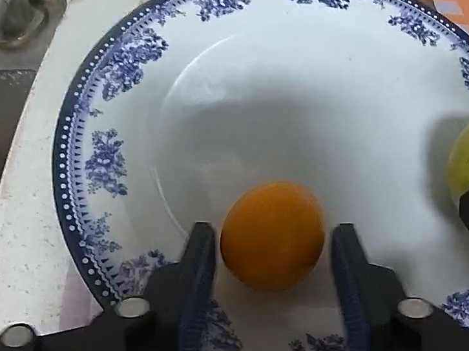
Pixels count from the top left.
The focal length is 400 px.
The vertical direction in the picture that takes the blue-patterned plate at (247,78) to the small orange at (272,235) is down.
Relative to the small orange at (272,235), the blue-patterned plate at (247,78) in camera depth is farther.
